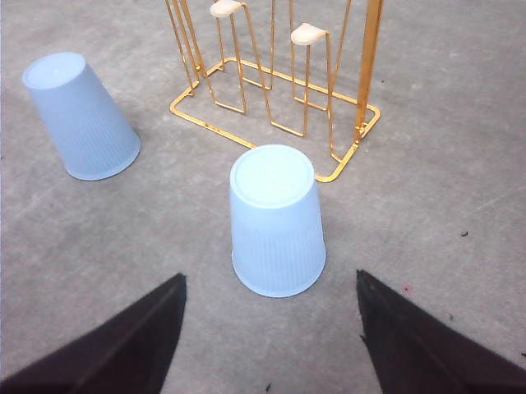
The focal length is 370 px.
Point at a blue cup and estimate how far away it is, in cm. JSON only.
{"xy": [94, 139], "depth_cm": 36.6}
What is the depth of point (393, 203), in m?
0.354
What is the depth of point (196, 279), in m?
0.320
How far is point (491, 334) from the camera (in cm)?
27.8
